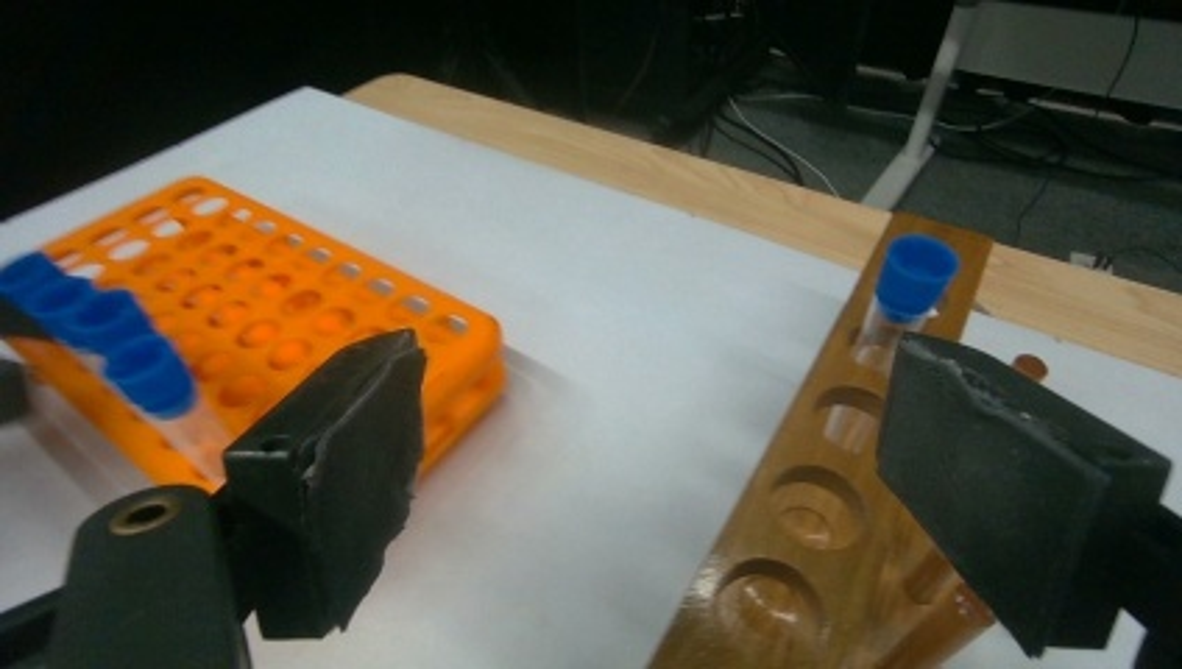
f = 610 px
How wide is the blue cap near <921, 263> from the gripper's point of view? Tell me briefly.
Best guess: 14 mm.
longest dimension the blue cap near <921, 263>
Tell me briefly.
About 23 mm, I think.
